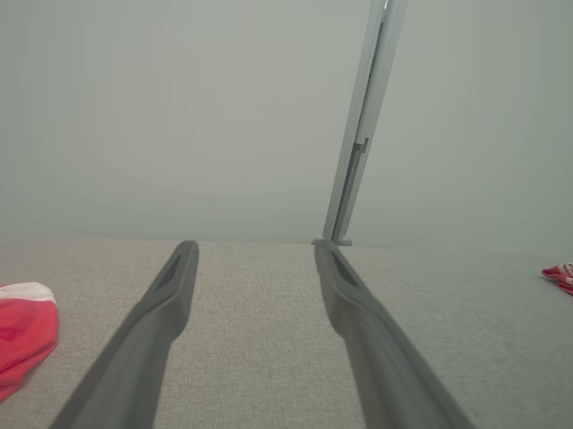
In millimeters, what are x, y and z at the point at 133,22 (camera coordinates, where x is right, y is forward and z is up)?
(-278, 505, 353)

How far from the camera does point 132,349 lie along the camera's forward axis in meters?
0.063

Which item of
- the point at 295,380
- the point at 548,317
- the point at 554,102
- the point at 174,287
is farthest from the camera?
the point at 554,102

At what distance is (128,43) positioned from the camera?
1.698 ft

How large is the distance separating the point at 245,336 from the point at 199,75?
512 mm

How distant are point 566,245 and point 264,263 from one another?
104.5 cm

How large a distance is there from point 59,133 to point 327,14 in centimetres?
58.5

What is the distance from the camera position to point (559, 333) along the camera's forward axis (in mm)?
333

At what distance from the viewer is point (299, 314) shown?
299 mm

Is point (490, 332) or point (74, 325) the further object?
point (490, 332)

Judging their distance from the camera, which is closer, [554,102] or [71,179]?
[71,179]

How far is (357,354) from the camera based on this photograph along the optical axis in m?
0.072

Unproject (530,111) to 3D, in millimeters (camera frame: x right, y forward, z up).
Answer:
(591, 744, 252)

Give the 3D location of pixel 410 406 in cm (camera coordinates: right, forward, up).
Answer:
(2.2, 5.5, -3.5)

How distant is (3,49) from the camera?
46.8 centimetres

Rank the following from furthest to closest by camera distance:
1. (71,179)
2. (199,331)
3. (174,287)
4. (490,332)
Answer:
(71,179)
(490,332)
(199,331)
(174,287)

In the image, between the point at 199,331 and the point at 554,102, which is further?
the point at 554,102

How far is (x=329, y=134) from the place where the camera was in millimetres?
679

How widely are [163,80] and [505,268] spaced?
2.240 ft

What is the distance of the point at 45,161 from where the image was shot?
0.565 metres

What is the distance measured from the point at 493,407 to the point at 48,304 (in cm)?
37.5

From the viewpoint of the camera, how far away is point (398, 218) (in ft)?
2.688

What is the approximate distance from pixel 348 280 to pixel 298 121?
60.6cm
